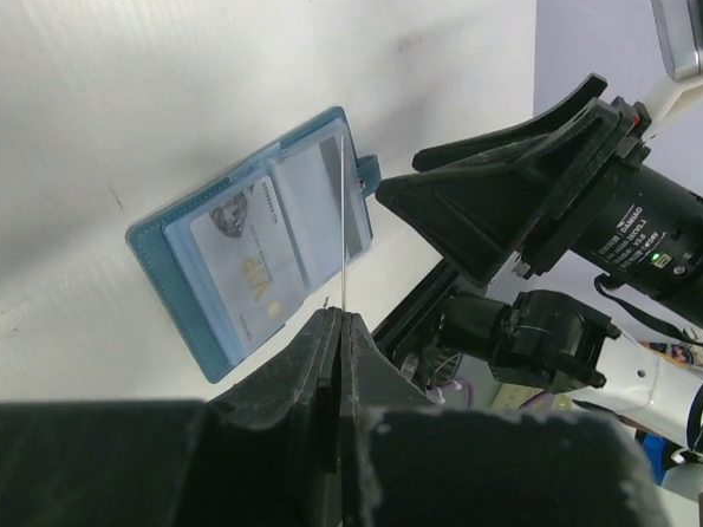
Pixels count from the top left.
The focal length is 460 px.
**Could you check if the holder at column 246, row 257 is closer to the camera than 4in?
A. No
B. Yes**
A

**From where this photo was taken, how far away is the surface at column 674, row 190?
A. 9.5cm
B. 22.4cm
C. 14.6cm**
B

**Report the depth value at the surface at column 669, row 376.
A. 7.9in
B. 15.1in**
B

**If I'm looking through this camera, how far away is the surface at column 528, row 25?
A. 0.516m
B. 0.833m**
A

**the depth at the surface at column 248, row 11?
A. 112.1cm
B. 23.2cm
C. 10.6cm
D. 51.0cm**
B

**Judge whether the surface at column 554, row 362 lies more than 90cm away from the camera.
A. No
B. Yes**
A

